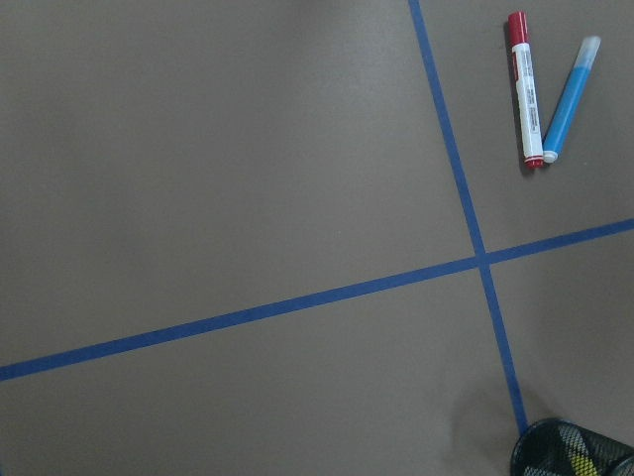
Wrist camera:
<question>Can you tell if the surface at (327,378) is more than 200mm away from the camera? Return a boolean.</question>
<answer>True</answer>
<question>The surface at (569,309) or the surface at (26,210): which one is nearer the camera?</question>
<answer>surface at (26,210)</answer>
<question>From where this photo was taken, how far away is the surface at (371,282), in millimeters? No need to be exact.</question>
<answer>387</answer>
<question>The surface at (236,66) — depth, in millimeters? No need to be exact.</question>
<answer>381</answer>
